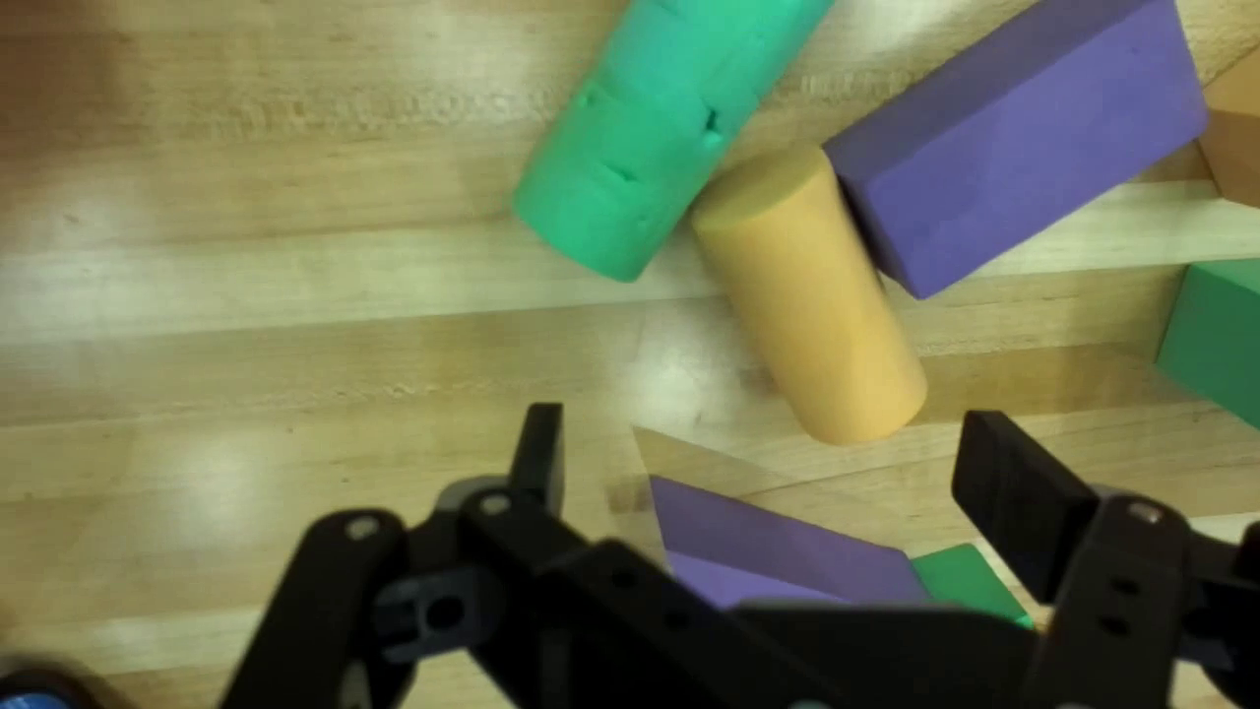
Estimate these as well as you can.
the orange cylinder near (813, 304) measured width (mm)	35
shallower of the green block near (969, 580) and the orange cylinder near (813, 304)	orange cylinder
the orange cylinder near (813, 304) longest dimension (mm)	80
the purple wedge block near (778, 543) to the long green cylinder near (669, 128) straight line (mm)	141
